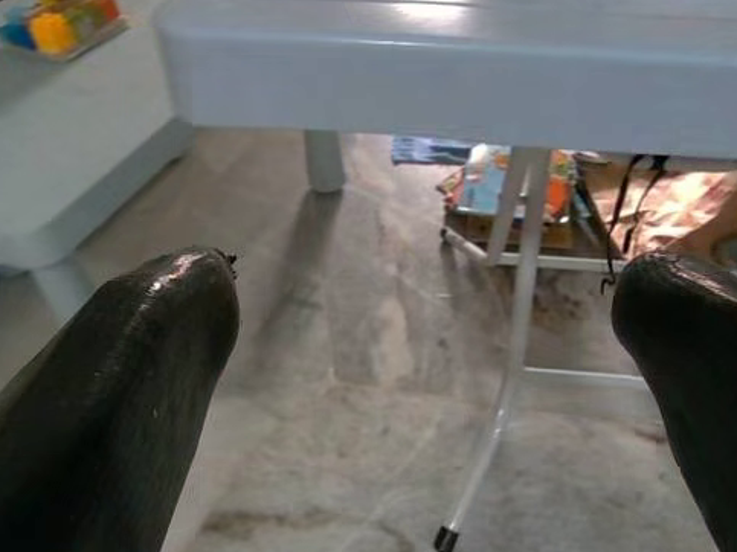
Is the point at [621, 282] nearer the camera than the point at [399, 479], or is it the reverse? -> the point at [621, 282]
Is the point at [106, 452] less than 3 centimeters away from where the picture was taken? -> no
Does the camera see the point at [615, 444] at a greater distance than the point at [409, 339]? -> no
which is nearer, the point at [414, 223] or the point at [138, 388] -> the point at [138, 388]
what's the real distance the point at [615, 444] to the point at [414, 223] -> approximately 56.8 centimeters
